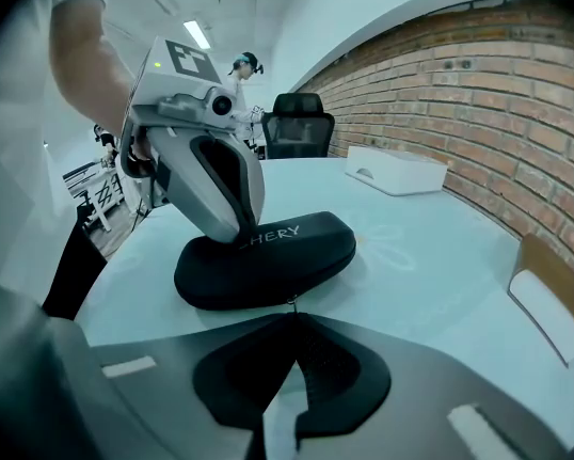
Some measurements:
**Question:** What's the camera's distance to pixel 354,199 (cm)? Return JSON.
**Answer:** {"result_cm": 30.8}

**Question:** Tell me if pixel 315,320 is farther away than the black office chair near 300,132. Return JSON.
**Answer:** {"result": false}

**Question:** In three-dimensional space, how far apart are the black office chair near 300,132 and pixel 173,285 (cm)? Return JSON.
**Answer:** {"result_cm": 119.3}

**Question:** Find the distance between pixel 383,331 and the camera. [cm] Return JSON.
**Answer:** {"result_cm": 10.1}

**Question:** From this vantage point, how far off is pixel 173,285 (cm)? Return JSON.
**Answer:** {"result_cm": 14.9}

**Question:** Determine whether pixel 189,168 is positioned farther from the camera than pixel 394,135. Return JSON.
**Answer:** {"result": false}

